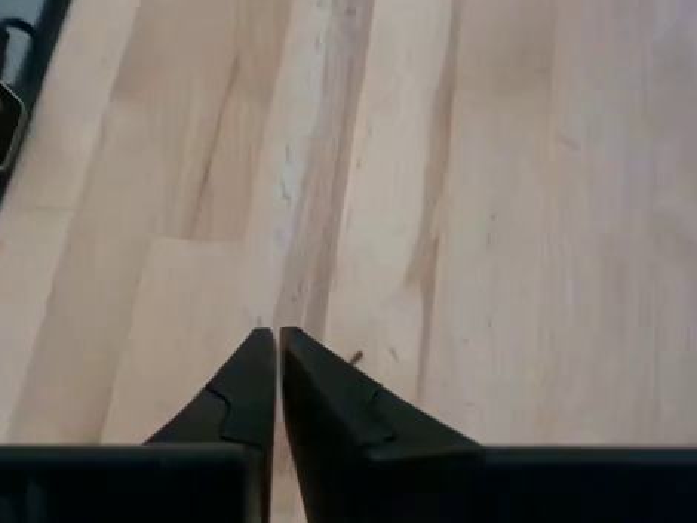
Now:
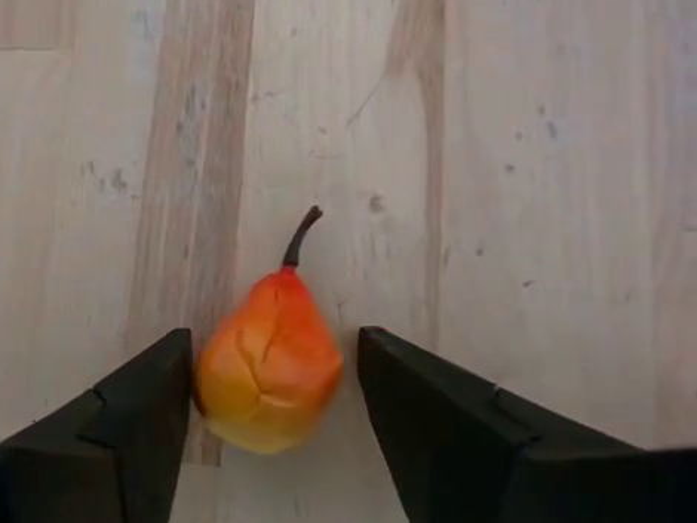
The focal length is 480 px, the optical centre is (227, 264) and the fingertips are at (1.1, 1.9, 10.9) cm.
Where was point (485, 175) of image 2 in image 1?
[452, 342]
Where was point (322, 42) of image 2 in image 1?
[372, 261]
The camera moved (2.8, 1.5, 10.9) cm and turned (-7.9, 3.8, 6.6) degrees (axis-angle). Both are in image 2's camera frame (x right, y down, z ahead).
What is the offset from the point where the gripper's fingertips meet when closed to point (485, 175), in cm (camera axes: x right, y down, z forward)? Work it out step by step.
In image 1: (452, 342)
Lens distortion: small
Corrected for the turn = (452, 342) rotated by (7.9, -3.8, -6.6) degrees = (416, 251)
Shift in y = 251 - 175 = 76 px
Pixels from centre = 251 - 264 = -13 px
Depth = (focal length * move down - pixels from centre * move ahead) / shift = (480 * 1.5 - (-13) * 10.9) / 76 = (720 - (-141.7)) / 76 = 861.7 / 76 = 11.3 cm
Right of the camera = (x - centre x) * depth / focal length = (485 - 227) * 11.3 / 480 = 6.1 cm
Down from the camera = (y - centre y) * depth / focal length = (175 - 264) * 11.3 / 480 = -2.1 cm
From the fingertips = (right, down, depth) - fingertips = (6.1, -2.1, 11.3) - (1.1, 1.9, 10.9) = (5.0, -4.0, 0.4) cm
Would the fingertips close on that exact spot? no
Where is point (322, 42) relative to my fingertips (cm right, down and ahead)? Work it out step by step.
In image 1: (372, 261)
Lens distortion: small
Corrected for the turn = (372, 261) rotated by (7.9, -3.8, -6.6) degrees = (334, 180)
Shift in y = 180 - 42 = 138 px
Pixels from centre = 180 - 264 = -84 px
Depth = (focal length * move down - pixels from centre * move ahead) / shift = (480 * 1.5 - (-84) * 10.9) / 138 = (720 - (-915.6)) / 138 = 1635.6 / 138 = 11.9 cm
Right of the camera = (x - centre x) * depth / focal length = (322 - 227) * 11.9 / 480 = 2.4 cm
Down from the camera = (y - centre y) * depth / focal length = (42 - 264) * 11.9 / 480 = -5.5 cm
From the fingertips = (right, down, depth) - fingertips = (2.4, -5.5, 11.9) - (1.1, 1.9, 10.9) = (1.3, -7.4, 1.0) cm
Would the fingertips close on that exact spot? no
